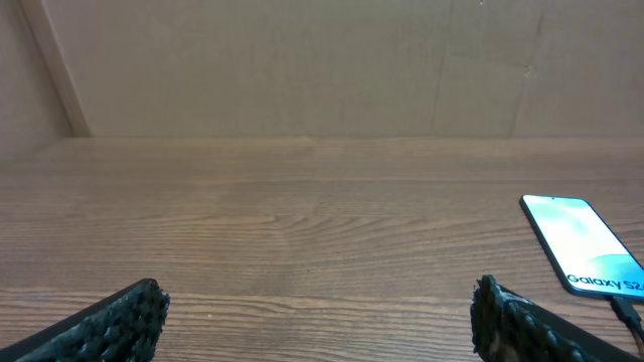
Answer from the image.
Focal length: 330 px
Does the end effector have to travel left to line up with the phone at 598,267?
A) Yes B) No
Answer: B)
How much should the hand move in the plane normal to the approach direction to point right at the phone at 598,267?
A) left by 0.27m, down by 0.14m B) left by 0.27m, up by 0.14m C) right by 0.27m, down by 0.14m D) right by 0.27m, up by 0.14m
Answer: C)
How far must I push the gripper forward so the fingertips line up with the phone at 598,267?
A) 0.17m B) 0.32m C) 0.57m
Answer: A)
